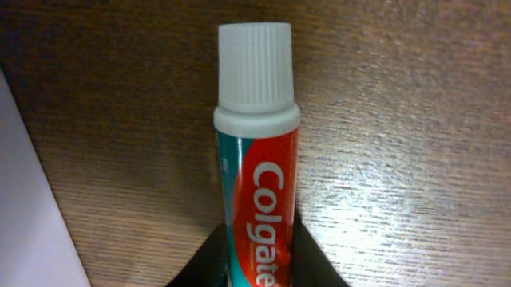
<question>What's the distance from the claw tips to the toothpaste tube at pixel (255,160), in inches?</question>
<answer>The toothpaste tube at pixel (255,160) sits 1.7 in from the gripper's fingertips.</answer>
